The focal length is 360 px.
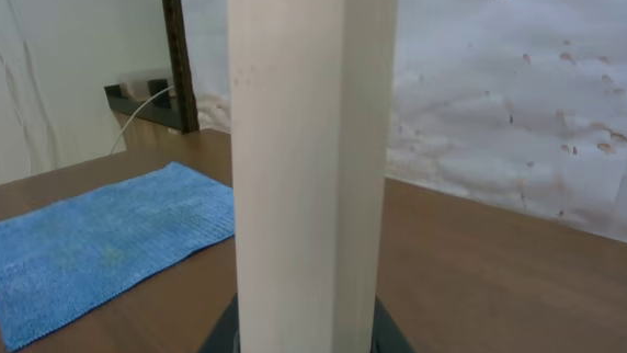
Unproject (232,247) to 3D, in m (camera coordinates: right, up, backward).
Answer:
(-0.094, -0.083, -0.414)

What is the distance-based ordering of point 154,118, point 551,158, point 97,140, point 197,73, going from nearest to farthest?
point 551,158 → point 197,73 → point 154,118 → point 97,140

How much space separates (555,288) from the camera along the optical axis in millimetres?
323

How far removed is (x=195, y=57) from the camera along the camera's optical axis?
2.872 feet

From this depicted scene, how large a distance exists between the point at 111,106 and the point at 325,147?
169.4 cm

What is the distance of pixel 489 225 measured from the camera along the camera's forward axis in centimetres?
42.5

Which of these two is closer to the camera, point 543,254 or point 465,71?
point 543,254

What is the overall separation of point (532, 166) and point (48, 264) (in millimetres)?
570

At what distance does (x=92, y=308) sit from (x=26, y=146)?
4.409 ft

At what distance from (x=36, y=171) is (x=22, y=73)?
36.7 centimetres

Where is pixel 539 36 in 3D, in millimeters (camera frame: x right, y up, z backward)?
(238, 147, -387)

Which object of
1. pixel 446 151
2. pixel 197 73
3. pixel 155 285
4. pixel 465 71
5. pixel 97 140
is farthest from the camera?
pixel 97 140

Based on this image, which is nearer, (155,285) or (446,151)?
(155,285)

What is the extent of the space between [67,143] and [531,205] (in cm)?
160.5

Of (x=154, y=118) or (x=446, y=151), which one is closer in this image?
(x=446, y=151)

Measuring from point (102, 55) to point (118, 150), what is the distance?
15.57 inches

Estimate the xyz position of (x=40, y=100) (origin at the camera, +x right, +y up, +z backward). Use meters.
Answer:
(-1.034, 0.288, -1.317)

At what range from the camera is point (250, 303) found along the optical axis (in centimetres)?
6.3

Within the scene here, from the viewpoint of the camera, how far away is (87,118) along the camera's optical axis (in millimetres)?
1451

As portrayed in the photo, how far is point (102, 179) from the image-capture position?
2.075 ft

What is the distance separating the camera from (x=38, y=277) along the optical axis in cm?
37.2

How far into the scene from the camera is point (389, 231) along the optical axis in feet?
1.396

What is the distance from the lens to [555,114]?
396mm
